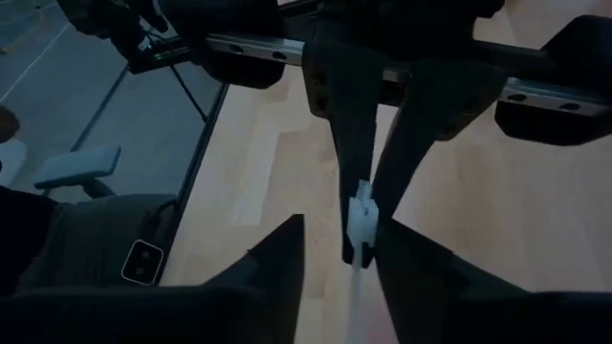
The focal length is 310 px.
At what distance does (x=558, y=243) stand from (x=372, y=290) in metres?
0.156

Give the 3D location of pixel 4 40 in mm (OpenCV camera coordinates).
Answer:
(-3474, -1514, 3521)

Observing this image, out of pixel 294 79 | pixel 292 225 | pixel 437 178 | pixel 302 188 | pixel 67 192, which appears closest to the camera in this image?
pixel 292 225

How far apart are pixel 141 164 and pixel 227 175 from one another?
162.4 cm

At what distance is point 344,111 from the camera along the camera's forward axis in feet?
0.367

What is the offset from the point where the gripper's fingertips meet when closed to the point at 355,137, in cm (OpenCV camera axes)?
(0.6, -3.1, 0.1)

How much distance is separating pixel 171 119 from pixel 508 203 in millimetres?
1988

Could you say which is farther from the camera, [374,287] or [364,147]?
[374,287]

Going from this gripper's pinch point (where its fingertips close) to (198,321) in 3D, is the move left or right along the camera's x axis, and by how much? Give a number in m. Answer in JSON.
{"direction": "left", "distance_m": 0.023}

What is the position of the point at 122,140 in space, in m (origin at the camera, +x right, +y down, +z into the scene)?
(-1.207, -0.210, 1.999)

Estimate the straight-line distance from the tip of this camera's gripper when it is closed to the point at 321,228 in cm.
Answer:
22.1

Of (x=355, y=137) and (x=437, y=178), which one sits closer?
(x=355, y=137)

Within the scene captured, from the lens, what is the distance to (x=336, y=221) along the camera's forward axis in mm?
326

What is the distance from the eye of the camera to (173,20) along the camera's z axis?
0.121 m

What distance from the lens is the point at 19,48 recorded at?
336.7 centimetres

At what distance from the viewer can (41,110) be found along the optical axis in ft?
8.740

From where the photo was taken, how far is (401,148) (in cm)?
10.9

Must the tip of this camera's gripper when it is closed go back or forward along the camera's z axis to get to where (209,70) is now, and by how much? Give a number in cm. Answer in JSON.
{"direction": "forward", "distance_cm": 4.4}

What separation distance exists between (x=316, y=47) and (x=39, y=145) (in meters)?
3.034

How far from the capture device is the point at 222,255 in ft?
1.150

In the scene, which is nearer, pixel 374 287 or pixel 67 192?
pixel 374 287

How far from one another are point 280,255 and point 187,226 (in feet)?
1.158

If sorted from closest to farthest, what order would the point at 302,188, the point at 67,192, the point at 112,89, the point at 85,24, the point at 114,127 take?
the point at 302,188 < the point at 85,24 < the point at 67,192 < the point at 114,127 < the point at 112,89

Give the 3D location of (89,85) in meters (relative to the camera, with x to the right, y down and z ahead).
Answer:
(-1.868, -0.748, 2.615)

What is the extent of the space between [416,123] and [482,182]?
0.228 meters

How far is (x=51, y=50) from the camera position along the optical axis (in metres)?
3.401

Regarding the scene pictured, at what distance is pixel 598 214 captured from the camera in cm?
25.0
